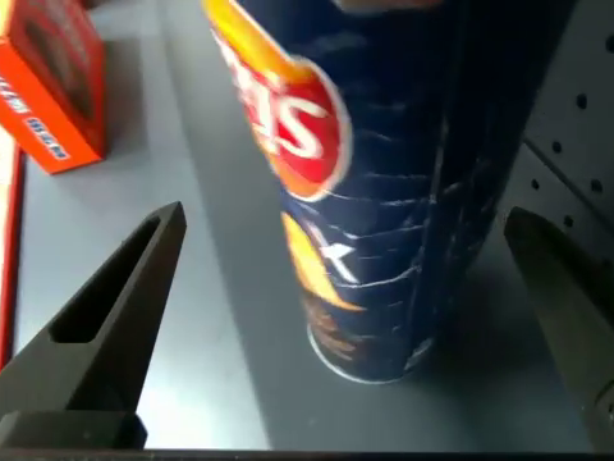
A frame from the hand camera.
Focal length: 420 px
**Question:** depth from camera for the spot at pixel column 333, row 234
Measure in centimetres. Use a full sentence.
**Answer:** Measured from the camera, the spot at pixel column 333, row 234 is 9.8cm away.

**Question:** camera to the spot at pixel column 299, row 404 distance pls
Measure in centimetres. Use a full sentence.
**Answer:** The distance from the camera to the spot at pixel column 299, row 404 is 21.3cm.

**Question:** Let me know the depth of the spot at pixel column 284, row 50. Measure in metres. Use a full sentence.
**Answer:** The camera is separated from the spot at pixel column 284, row 50 by 0.064m.

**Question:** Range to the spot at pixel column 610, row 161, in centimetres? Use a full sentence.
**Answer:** From the viewpoint of this photo, the spot at pixel column 610, row 161 is 17.3cm away.

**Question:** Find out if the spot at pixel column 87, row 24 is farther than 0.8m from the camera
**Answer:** No

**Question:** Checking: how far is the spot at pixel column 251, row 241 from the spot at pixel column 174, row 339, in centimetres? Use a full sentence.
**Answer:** The actual distance between the spot at pixel column 251, row 241 and the spot at pixel column 174, row 339 is close to 7.5cm.

